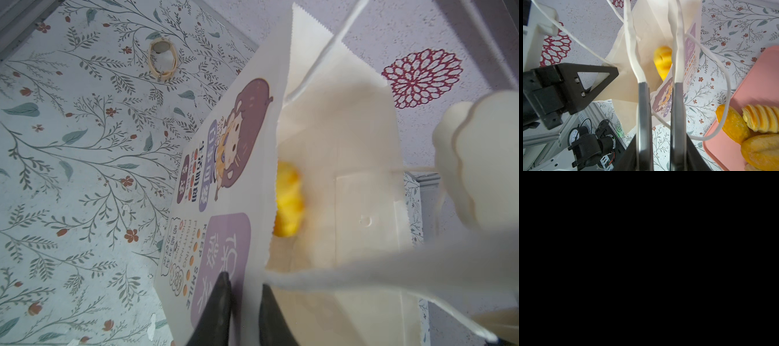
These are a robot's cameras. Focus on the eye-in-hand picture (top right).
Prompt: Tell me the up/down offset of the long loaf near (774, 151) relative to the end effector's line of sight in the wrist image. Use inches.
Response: 5.4 inches down

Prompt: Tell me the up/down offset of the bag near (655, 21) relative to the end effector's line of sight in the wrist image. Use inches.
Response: 3.6 inches up

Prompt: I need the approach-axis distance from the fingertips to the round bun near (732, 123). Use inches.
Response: about 4.9 inches

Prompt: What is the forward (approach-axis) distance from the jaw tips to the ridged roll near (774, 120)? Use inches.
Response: about 4.3 inches

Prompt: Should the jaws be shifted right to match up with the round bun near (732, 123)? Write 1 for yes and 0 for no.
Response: 1

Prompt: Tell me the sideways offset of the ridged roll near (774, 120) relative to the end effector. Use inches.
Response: 10.9 inches to the right

